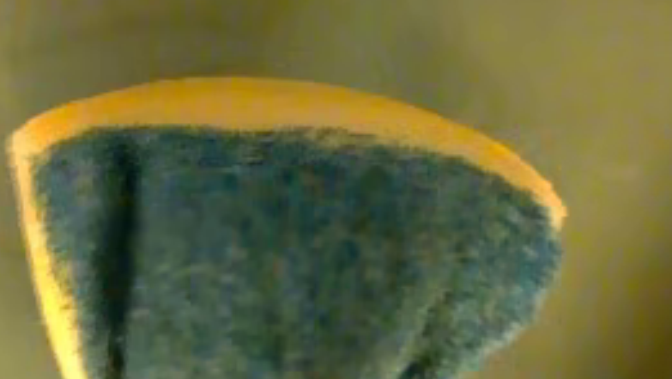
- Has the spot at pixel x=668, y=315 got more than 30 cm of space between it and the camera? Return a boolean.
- False
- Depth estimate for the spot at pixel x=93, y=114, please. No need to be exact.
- Around 13 cm.
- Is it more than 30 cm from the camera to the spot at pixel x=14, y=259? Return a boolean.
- False
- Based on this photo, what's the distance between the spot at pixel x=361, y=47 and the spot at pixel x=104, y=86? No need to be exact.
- Around 4 cm.
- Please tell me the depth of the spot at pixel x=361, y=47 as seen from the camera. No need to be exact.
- Around 13 cm.
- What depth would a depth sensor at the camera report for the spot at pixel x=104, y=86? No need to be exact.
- Around 13 cm.
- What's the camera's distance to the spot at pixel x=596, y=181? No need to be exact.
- Around 14 cm.
